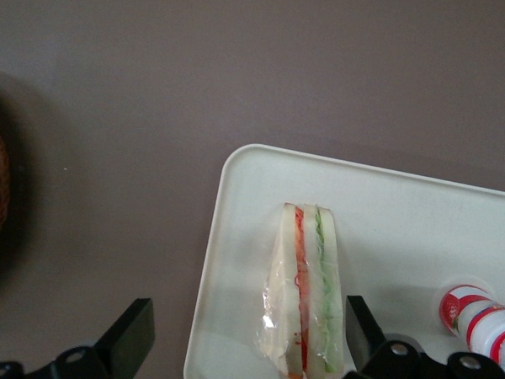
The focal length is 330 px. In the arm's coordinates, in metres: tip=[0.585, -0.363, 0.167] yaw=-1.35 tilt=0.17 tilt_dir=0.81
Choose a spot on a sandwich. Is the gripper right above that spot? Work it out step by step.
Sandwich: at (301, 333)
Going straight down, the gripper lands at: (274, 229)
Gap right in the image ~ 0.026 m
Gap up in the image ~ -0.057 m
Image right, in the arm's axes = (cos(yaw), sin(yaw)) = (cos(-1.35), sin(-1.35)) = (0.219, -0.976)
Image up, in the arm's axes = (-sin(yaw), cos(yaw)) = (0.976, 0.219)
Move = gap right * image right + gap up * image up = 0.026 * (0.219, -0.976) + (-0.057) * (0.976, 0.219) = (-0.050, -0.038) m
Goal = tip + move = (0.585, -0.363) + (-0.050, -0.038) = (0.535, -0.401) m
Length of the move = sqrt((-0.050)**2 + (-0.038)**2) = 0.063 m
Lined up (within 0.02 m)? 0.063 >= 0.02, so no
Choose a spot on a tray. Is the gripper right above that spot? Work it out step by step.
Tray: at (416, 235)
Going straight down, the gripper lands at: (274, 229)
Gap right in the image ~ 0.137 m
Gap up in the image ~ -0.006 m
Image right, in the arm's axes = (cos(yaw), sin(yaw)) = (cos(-1.35), sin(-1.35)) = (0.219, -0.976)
Image up, in the arm's axes = (-sin(yaw), cos(yaw)) = (0.976, 0.219)
Move = gap right * image right + gap up * image up = 0.137 * (0.219, -0.976) + (-0.006) * (0.976, 0.219) = (0.024, -0.135) m
Goal = tip + move = (0.585, -0.363) + (0.024, -0.135) = (0.609, -0.498) m
Length of the move = sqrt(0.024**2 + (-0.135)**2) = 0.137 m
Lined up (within 0.02 m)? 0.137 >= 0.02, so no
